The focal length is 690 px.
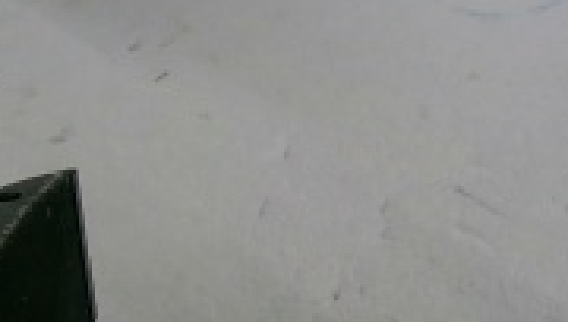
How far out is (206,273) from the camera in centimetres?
14.6

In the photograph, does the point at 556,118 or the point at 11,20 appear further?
the point at 11,20

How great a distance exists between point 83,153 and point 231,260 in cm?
4.8

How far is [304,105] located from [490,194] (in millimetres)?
52

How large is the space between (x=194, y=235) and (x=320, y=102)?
5.2 centimetres

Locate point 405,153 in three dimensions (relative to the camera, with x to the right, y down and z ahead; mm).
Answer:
(30, -2, 171)

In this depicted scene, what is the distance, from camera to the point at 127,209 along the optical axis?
15.7 centimetres

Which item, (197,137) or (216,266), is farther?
(197,137)

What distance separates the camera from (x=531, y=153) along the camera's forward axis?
6.79 inches

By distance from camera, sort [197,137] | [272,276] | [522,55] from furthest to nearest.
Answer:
[522,55] > [197,137] > [272,276]

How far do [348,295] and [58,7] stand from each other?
12.4 cm

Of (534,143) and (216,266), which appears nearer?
(216,266)

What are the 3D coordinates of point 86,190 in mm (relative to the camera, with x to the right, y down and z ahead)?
(-46, 7, 160)

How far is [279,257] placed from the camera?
14.9 cm

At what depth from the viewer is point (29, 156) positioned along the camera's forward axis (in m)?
0.17

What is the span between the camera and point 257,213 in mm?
157

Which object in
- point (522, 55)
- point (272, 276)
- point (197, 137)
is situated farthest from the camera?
point (522, 55)

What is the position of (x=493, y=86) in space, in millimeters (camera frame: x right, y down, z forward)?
(57, -20, 189)

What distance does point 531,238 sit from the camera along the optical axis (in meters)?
0.15

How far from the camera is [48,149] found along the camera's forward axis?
0.17 metres

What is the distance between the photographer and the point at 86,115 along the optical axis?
177 millimetres

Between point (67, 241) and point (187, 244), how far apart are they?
0.05 metres
